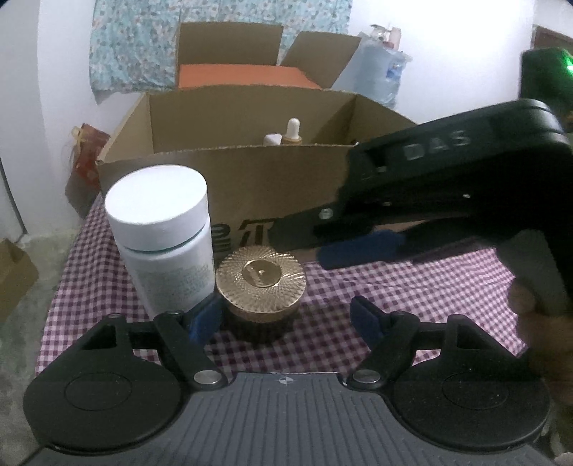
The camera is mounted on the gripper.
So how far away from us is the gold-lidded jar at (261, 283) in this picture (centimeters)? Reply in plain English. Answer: The z-distance from the camera to the gold-lidded jar at (261, 283) is 15.9 centimeters.
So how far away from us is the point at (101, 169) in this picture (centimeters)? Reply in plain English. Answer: The z-distance from the camera to the point at (101, 169) is 11.7 centimeters.
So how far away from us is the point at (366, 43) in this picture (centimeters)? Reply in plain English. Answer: The z-distance from the camera to the point at (366, 43) is 116.0 centimeters.
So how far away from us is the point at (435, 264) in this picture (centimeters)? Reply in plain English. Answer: The z-distance from the camera to the point at (435, 264) is 25.3 centimeters.
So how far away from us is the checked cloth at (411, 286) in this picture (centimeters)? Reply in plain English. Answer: The z-distance from the camera to the checked cloth at (411, 286) is 22.3 centimeters.
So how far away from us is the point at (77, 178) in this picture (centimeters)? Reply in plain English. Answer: The z-distance from the camera to the point at (77, 178) is 81.3 centimeters.
